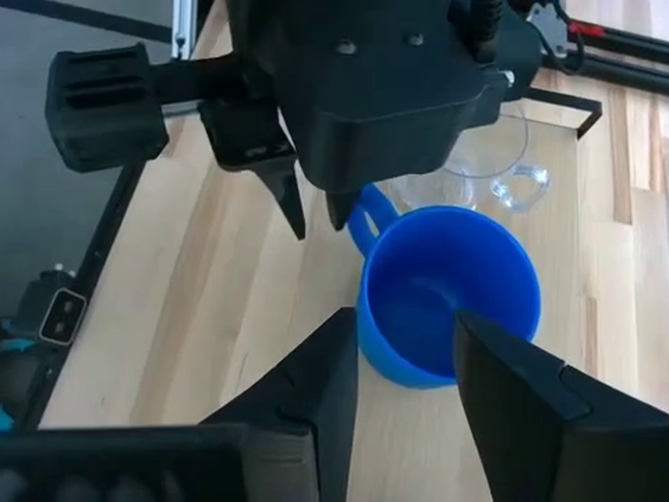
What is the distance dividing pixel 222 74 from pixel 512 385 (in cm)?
15.0

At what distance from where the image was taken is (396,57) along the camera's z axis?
0.418 ft

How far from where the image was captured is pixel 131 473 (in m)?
0.04

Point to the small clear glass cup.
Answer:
[495, 166]

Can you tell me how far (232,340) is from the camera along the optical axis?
1.441 feet

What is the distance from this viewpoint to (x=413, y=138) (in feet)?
0.43

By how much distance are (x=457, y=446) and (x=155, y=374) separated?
0.927ft

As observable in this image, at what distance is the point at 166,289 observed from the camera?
45.2 centimetres

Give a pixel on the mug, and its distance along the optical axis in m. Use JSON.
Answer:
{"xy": [452, 292], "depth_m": 0.299}

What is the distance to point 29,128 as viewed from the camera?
4.784 ft

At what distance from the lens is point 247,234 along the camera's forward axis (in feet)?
1.56

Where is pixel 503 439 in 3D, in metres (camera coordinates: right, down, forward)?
(0.030, 0.033, 0.077)

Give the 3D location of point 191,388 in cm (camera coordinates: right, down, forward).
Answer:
(-12.8, 12.4, 42.3)

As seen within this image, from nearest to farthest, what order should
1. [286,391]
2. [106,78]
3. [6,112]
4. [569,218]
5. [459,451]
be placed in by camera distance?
[286,391] → [106,78] → [459,451] → [569,218] → [6,112]

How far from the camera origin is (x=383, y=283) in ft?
1.00

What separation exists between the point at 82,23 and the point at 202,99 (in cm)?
178.6

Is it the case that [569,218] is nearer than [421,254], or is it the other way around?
[421,254]

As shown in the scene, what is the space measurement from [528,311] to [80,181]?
147.0 cm

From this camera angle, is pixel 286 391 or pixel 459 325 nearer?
pixel 286 391
